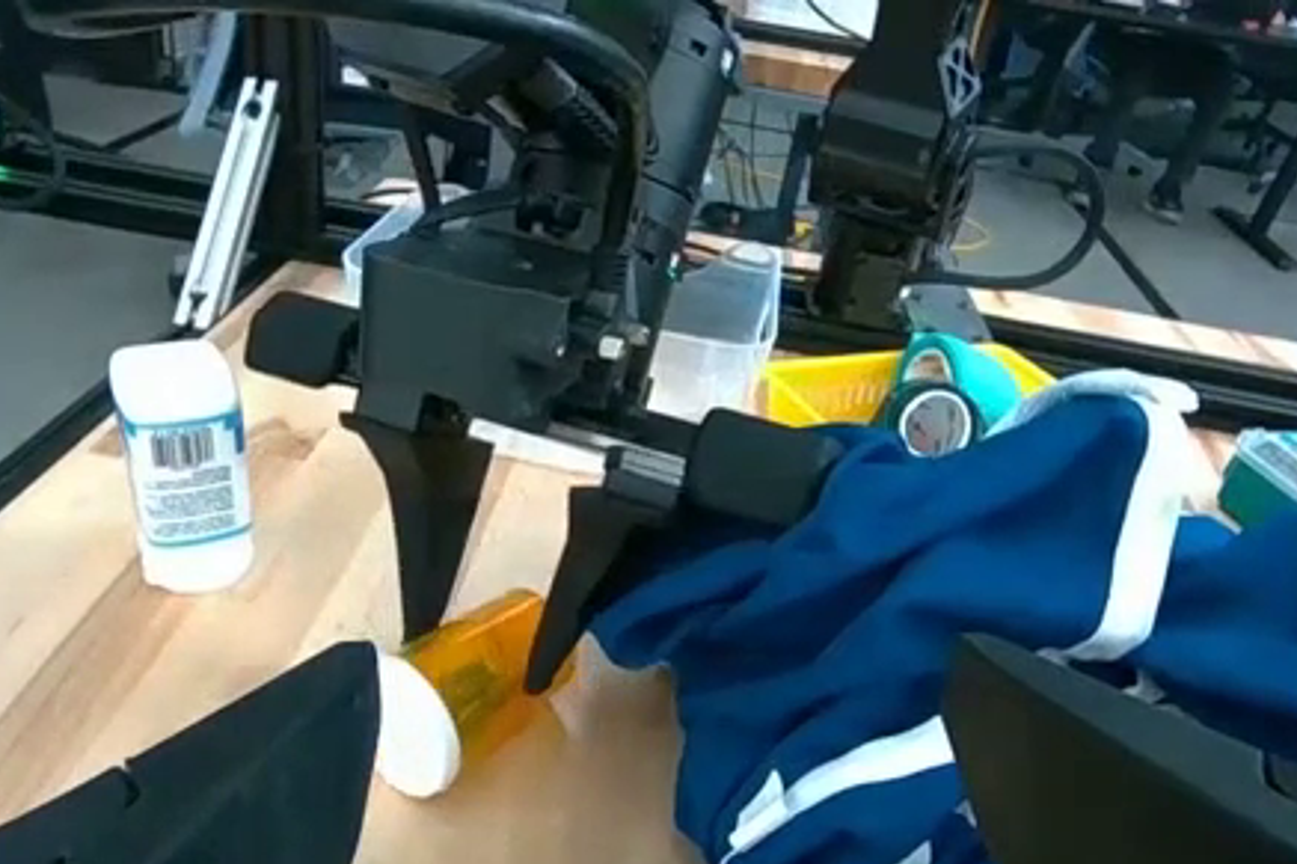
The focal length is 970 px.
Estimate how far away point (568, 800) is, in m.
0.309
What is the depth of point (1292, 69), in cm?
348.5
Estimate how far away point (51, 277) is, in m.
2.331
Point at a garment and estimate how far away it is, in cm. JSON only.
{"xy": [1019, 538], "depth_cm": 20.7}
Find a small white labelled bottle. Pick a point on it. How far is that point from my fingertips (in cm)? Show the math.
Where the fingertips would meet: at (690, 694), depth ≈ 10.9 cm
Small white labelled bottle: at (173, 384), depth ≈ 32.0 cm
Forward = object depth − fingertip depth = 32.0 − 10.9 = 21.1 cm
Right of the fingertips ≈ -15.2 cm
Down from the fingertips ≈ -6.7 cm
Total distance = √(forward² + right² + down²) = √(21.1² + (-15.2)² + (-6.7)²) = 26.9 cm
